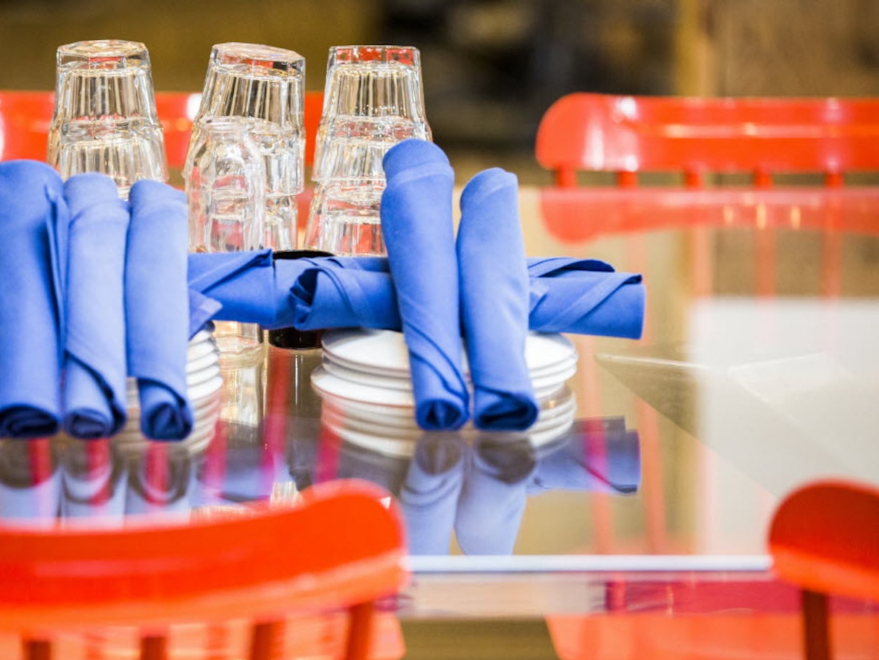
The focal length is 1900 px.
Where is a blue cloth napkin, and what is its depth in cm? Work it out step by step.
Position in the image: (549, 298)
Edges: (291, 298), (644, 298)
Size in pixels = 644 − 291 = 353 px
True size ≈ 24.1 cm
Distance from the camera = focal length × true size / size in pixels = 1900 × 24.1 / 353 = 129.7 cm
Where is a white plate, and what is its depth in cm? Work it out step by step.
Position in the image: (405, 395)
Edges: (316, 390), (572, 375)
Size in pixels = √((572 − 316)² + (390 − 375)²) = 256 px
True size ≈ 17.0 cm
Distance from the camera = focal length × true size / size in pixels = 1900 × 17.0 / 256 = 126.2 cm
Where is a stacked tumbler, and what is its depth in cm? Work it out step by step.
Position in the image: (360, 143)
Edges: (334, 252), (385, 48)
Size in pixels = √((385 − 334)² + (252 − 48)²) = 210 px
True size ≈ 16.0 cm
Distance from the camera = focal length × true size / size in pixels = 1900 × 16.0 / 210 = 144.8 cm
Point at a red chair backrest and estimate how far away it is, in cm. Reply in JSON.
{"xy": [29, 126], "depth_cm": 204.0}
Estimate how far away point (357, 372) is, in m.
1.261
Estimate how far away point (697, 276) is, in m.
1.606
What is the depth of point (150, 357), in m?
1.176
